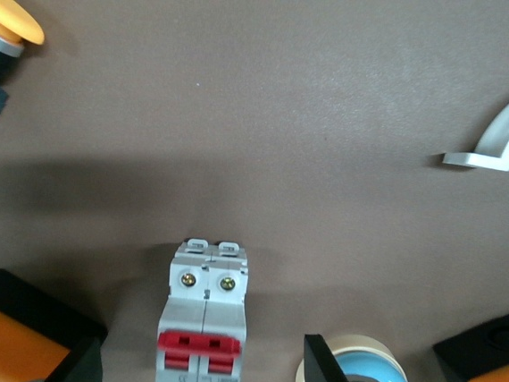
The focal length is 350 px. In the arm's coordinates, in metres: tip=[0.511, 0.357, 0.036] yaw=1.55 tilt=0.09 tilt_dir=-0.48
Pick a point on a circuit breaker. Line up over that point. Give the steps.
Circuit breaker: pixel (203, 349)
Going straight down, the gripper lands at: (202, 342)
Error right in the picture ≈ 0.004 m
Error up in the picture ≈ 0.016 m (as if seen from straight overhead; perspective puts the point's pixel below the landing spot)
Picture right, in the arm's axes = (cos(yaw), sin(yaw)) = (cos(1.55), sin(1.55)) = (0.021, 1.000)
Picture up, in the arm's axes = (-sin(yaw), cos(yaw)) = (-1.000, 0.021)
Move = error right × picture right + error up × picture up = 0.004 × (0.021, 1.000) + 0.016 × (-1.000, 0.021) = (-0.016, 0.004) m
Target = tip + move = (0.511, 0.357) + (-0.016, 0.004) = (0.495, 0.361) m
Distance to move = √((-0.016)² + 0.004²) = 0.016 m
Already lined up (within 0.02 m)? 0.016 < 0.02, so yes
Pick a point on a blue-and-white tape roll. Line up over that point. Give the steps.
Blue-and-white tape roll: pixel (358, 363)
Going straight down, the gripper lands at: (202, 342)
Error right in the picture ≈ 0.082 m
Error up in the picture ≈ -0.024 m
Picture right, in the arm's axes = (cos(yaw), sin(yaw)) = (cos(1.55), sin(1.55)) = (0.021, 1.000)
Picture up, in the arm's axes = (-sin(yaw), cos(yaw)) = (-1.000, 0.021)
Move = error right × picture right + error up × picture up = 0.082 × (0.021, 1.000) + (-0.024) × (-1.000, 0.021) = (0.026, 0.081) m
Target = tip + move = (0.511, 0.357) + (0.026, 0.081) = (0.537, 0.438) m
Distance to move = √(0.026² + 0.081²) = 0.085 m
Already lined up (within 0.02 m)? 0.085 ≥ 0.02, so no
